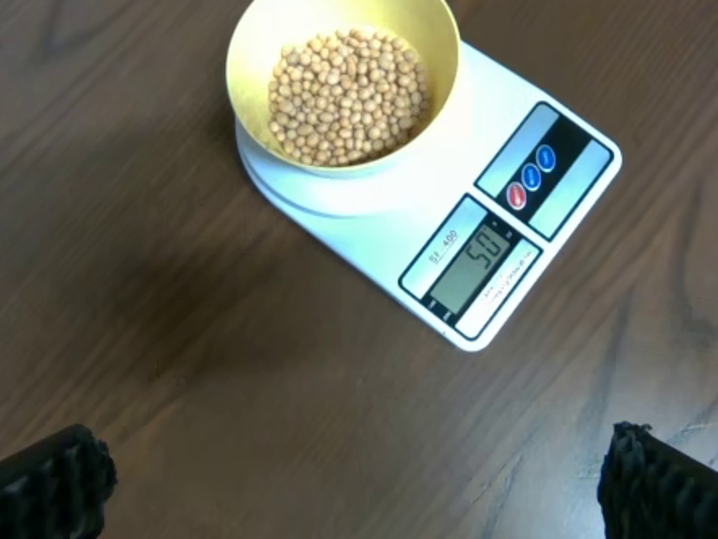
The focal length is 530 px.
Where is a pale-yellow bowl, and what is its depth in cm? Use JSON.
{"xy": [296, 10], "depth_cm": 29.1}
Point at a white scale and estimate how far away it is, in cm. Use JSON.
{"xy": [455, 224], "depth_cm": 30.3}
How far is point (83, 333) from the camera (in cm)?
33.6
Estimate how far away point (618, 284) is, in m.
0.306
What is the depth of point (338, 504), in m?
0.297
